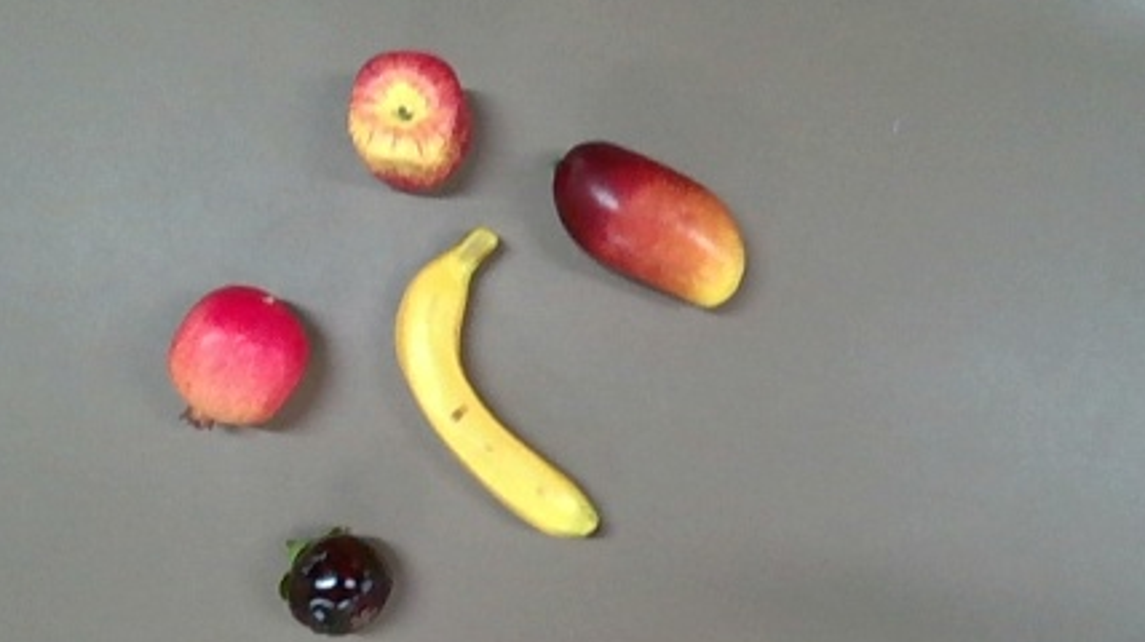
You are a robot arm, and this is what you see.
From the camera's perspective, is 'to the right of the curved yellow banana' a wrong description of where the plain pink-red round fruit at [239, 346] is?

Yes

Which piece, right or left, would the plain pink-red round fruit at [239, 346] land in if the picture were sliced top to bottom at a point between the plain pink-red round fruit at [239, 346] and the apple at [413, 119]?

Left

